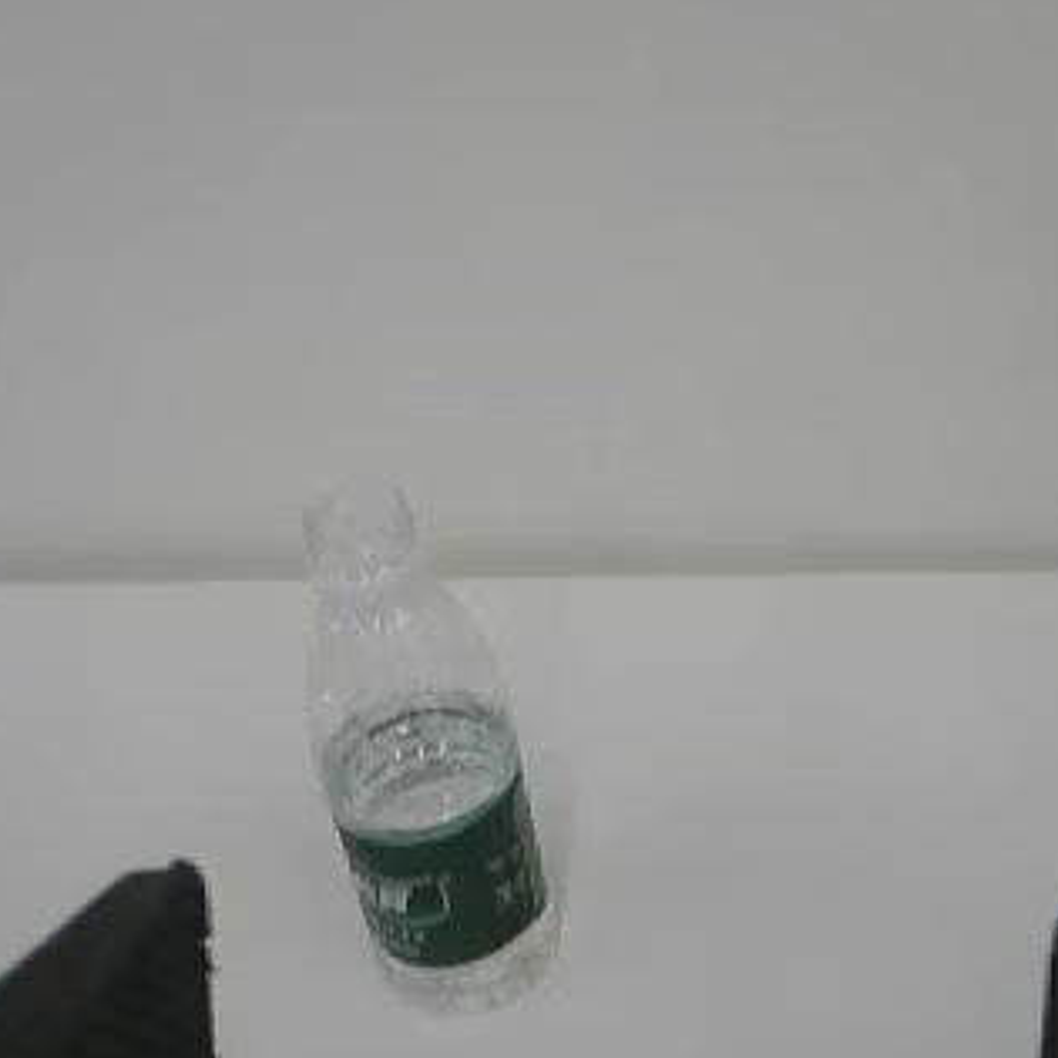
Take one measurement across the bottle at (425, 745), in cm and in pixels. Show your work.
Actual span ≈ 5.6 cm
Edge pixels: (319, 772), (508, 725)
Span in the image = √((508 - 319)² + (772 - 725)²) = 195 px
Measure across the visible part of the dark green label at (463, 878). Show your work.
Actual span ≈ 5.5 cm
Edge pixels: (363, 910), (536, 855)
Span in the image = √((536 - 363)² + (910 - 855)²) = 182 px
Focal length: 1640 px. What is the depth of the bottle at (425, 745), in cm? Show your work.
Distance from the camera = focal length × actual span / span in the image = 1640 × 5.6 / 195 = 47.1 cm
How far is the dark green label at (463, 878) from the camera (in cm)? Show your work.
Distance from the camera = focal length × actual span / span in the image = 1640 × 5.5 / 182 = 49.6 cm
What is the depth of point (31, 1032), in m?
0.092
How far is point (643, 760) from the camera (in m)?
0.611
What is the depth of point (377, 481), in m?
0.707
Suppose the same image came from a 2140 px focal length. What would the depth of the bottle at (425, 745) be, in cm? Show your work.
Distance from the camera = focal length × actual span / span in the image = 2140 × 5.6 / 195 = 61.5 cm
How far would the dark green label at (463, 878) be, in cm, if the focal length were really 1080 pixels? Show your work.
Distance from the camera = focal length × actual span / span in the image = 1080 × 5.5 / 182 = 32.6 cm
